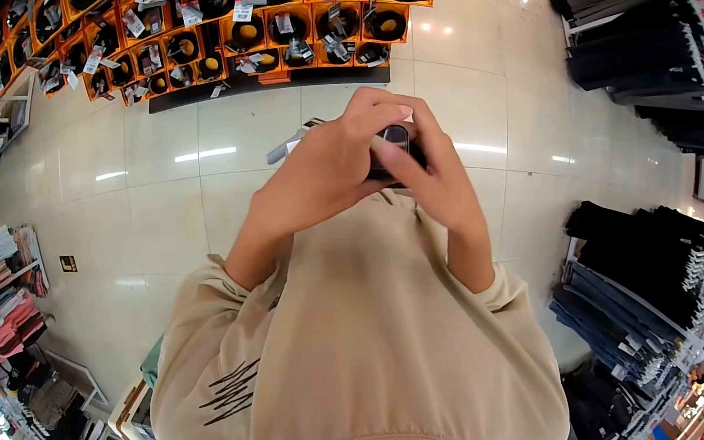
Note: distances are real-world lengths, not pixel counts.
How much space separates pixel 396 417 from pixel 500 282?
0.275 metres

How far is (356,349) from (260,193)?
0.534 ft

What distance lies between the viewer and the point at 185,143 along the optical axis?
1388 mm

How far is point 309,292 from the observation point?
288mm

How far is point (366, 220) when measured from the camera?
1.455 ft

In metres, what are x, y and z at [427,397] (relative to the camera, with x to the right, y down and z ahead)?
(0.058, 0.137, 0.177)

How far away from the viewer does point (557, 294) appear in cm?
150.6

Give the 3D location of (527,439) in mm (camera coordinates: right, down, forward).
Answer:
(154, 189, 149)

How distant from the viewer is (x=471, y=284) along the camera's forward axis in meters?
0.323

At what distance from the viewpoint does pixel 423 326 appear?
25.9 cm

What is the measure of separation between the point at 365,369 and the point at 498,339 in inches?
6.53

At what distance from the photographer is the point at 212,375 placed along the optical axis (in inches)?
7.37

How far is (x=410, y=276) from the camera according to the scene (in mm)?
351

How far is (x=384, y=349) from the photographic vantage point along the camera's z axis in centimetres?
22.2

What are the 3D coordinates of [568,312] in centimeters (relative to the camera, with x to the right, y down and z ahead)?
(142.5, 57.8, 133.9)
